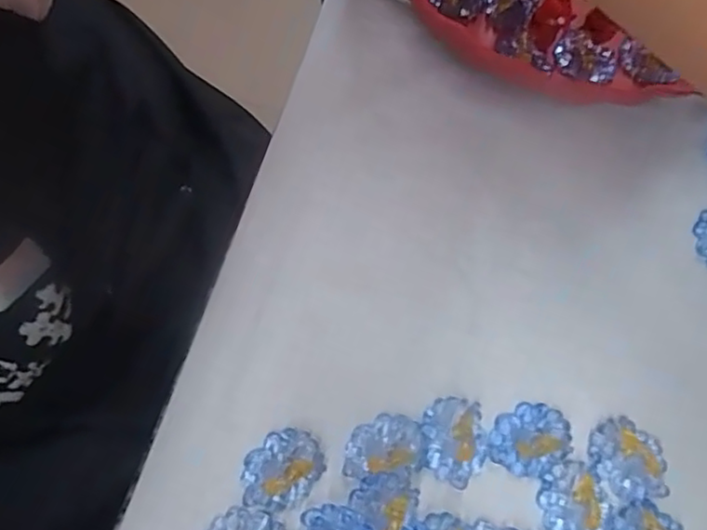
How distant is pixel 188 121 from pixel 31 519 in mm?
254

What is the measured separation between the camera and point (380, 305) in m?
0.298

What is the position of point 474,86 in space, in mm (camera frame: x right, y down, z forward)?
(67, -98, 331)

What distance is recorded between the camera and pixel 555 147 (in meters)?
0.325

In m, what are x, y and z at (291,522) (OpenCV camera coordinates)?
(-0.027, 0.112, 0.266)

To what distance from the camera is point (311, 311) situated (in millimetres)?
294

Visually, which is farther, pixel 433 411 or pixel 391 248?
pixel 391 248

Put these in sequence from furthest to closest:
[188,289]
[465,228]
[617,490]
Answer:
[188,289] > [465,228] > [617,490]

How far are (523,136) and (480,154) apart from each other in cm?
2.6

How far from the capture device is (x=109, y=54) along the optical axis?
37.4 centimetres

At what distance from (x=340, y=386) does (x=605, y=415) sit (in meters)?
0.123

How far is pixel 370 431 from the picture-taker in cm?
27.8

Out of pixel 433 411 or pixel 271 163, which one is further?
pixel 271 163

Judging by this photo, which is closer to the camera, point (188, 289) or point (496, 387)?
point (496, 387)

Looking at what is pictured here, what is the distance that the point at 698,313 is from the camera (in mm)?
298

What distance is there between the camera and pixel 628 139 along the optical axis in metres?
0.329

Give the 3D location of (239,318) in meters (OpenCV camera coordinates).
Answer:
(-0.054, 0.025, 0.291)

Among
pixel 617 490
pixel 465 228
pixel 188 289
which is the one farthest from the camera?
pixel 188 289

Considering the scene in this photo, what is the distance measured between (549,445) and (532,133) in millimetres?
163

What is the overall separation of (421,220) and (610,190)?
4.05 inches

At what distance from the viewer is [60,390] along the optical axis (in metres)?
0.353

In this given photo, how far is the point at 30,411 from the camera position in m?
0.349

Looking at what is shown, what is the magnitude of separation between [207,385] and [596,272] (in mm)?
198
